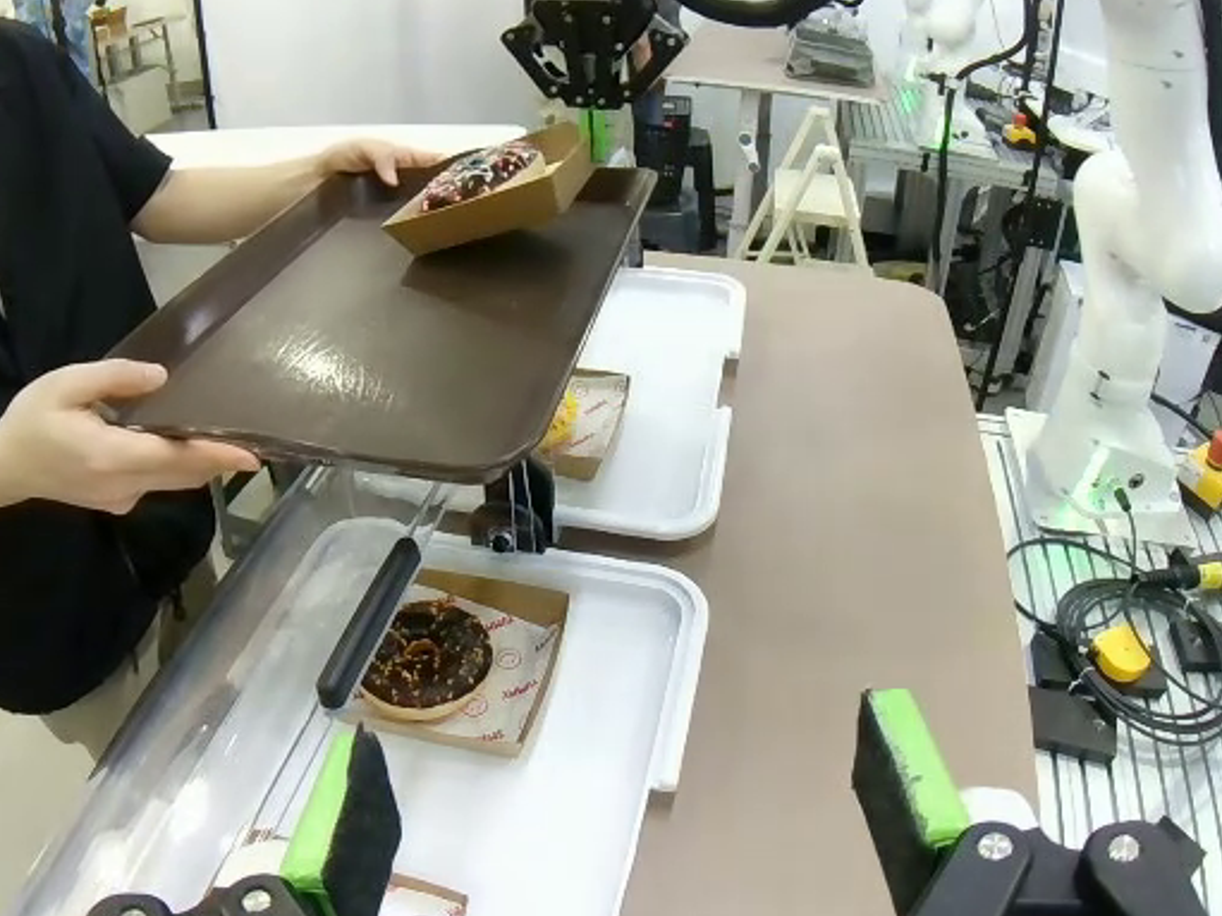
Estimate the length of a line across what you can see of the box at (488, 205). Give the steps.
True size: about 14.3 cm
Opposite edges: (408, 250), (588, 151)
Size in the image = sqrt((588 - 408)^2 + (250 - 151)^2) = 205 px
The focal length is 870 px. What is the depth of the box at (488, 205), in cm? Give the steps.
Distance = focal length * true size / size in the image = 870 * 14.3 / 205 = 60.7 cm
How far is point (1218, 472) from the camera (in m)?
0.85
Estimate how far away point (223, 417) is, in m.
0.45
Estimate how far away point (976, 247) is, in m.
2.71
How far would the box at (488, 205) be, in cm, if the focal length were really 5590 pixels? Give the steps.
Distance = focal length * true size / size in the image = 5590 * 14.3 / 205 = 389.9 cm
